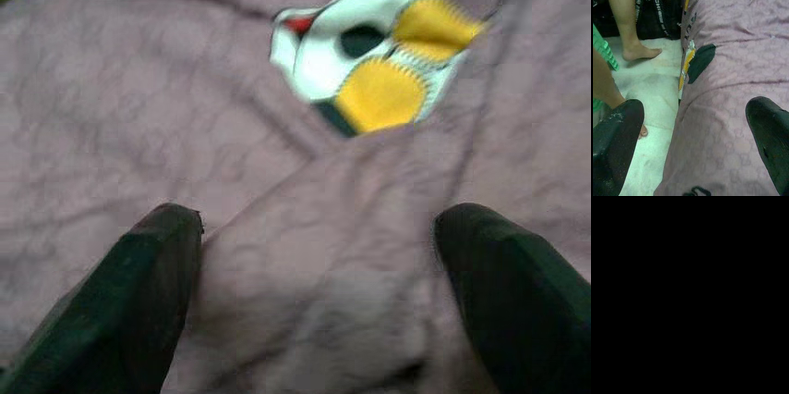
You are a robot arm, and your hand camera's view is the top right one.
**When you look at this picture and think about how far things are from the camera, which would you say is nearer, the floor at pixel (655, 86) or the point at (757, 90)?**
The point at (757, 90)

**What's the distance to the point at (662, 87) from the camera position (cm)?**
83.3 centimetres

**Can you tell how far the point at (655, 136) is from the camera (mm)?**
698 millimetres

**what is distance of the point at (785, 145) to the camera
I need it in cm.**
6.5 centimetres

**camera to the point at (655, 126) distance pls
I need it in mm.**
720 millimetres

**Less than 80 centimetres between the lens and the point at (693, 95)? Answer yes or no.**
Yes

